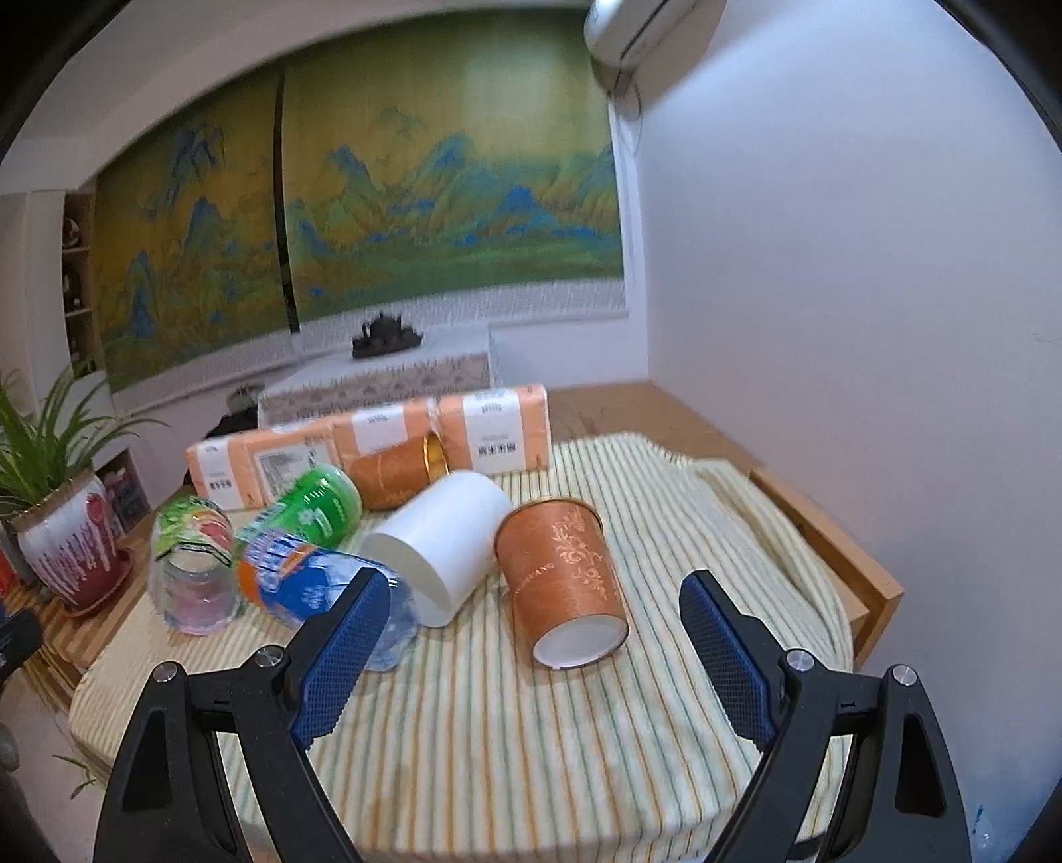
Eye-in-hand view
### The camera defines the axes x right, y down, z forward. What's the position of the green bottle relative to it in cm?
(-17.5, 4.2, 30.2)

